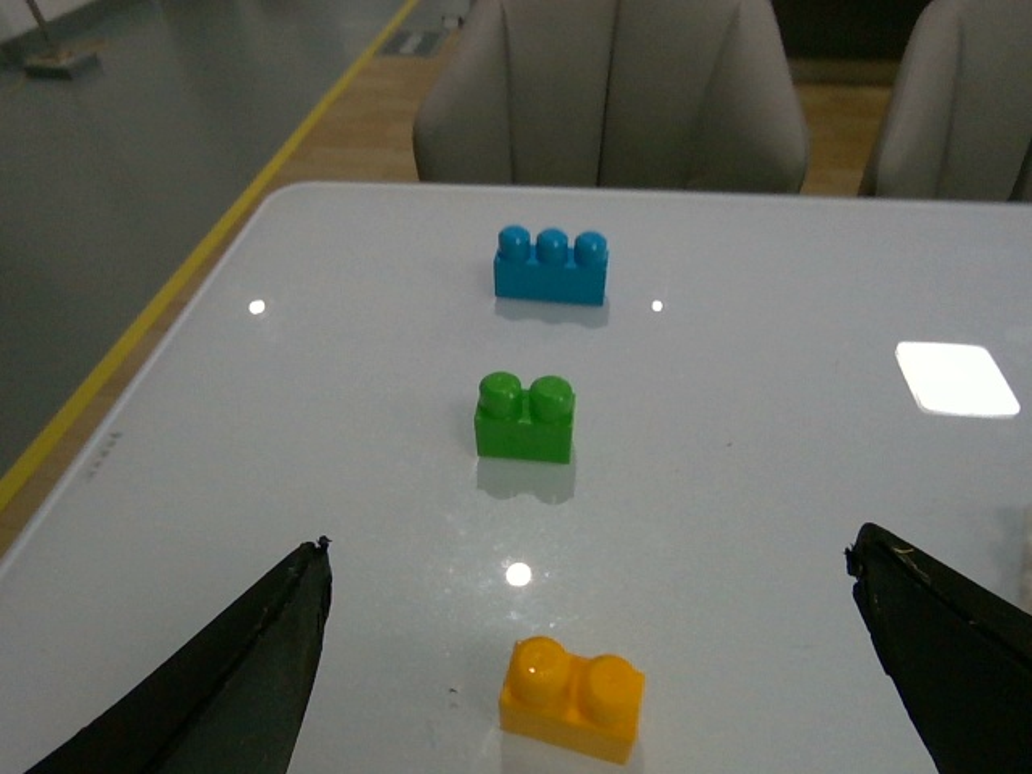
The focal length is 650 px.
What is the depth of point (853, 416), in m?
0.480
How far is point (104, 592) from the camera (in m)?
0.390
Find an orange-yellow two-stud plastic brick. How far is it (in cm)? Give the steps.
Pixel: (574, 702)
Opposite edges: (506, 678), (637, 715)
Span in the image = √((637 - 506)² + (715 - 678)²) = 136 px
Real span ≈ 6.0 cm
Distance from the camera = focal length × real span / span in the image = 650 × 6.0 / 136 = 28.7 cm
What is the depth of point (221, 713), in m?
0.070
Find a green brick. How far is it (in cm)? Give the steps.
Pixel: (521, 423)
Opposite edges: (476, 412), (573, 421)
Span in the image = √((573 - 476)² + (421 - 412)²) = 97 px
Real span ≈ 6.4 cm
Distance from the camera = focal length × real span / span in the image = 650 × 6.4 / 97 = 42.9 cm
